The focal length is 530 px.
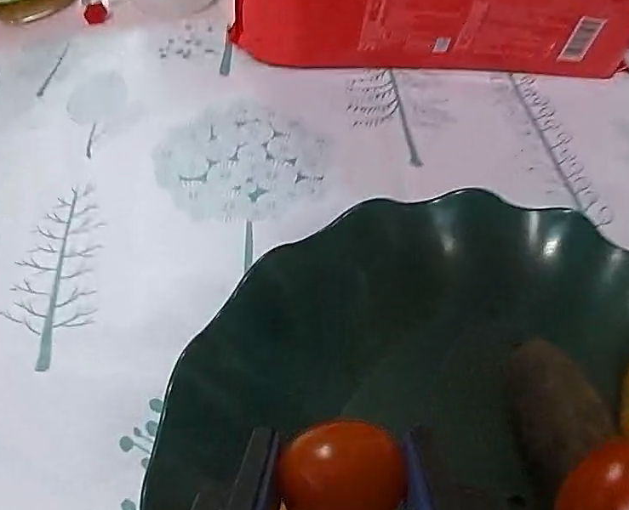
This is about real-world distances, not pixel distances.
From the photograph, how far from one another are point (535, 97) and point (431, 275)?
0.182 meters

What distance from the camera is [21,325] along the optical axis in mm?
187

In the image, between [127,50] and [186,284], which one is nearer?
[186,284]

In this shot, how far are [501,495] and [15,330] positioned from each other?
0.636 feet

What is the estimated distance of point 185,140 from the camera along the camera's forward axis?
0.255m

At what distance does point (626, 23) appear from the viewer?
0.283 meters

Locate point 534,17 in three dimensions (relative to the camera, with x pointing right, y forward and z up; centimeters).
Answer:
(13.0, 27.3, 14.7)

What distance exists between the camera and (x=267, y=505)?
8.7 centimetres

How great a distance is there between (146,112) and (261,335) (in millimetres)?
161

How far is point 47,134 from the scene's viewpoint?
256 millimetres

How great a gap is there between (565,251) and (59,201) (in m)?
0.229

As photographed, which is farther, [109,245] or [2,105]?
[2,105]

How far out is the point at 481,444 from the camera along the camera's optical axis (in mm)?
165

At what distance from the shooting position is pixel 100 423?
0.167m

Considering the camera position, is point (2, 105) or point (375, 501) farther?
point (2, 105)

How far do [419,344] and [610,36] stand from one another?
26.8cm

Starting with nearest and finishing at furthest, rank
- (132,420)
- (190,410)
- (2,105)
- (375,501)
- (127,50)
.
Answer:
(375,501) < (190,410) < (132,420) < (2,105) < (127,50)

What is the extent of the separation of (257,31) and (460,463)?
245mm

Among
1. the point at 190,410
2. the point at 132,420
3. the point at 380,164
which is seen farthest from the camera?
the point at 380,164

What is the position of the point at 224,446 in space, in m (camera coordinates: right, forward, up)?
(-0.028, 0.149, -0.057)

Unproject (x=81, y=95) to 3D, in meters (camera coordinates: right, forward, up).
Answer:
(-0.136, 0.277, 0.096)

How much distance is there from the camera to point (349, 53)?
0.290 meters

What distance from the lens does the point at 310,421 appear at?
0.550 ft
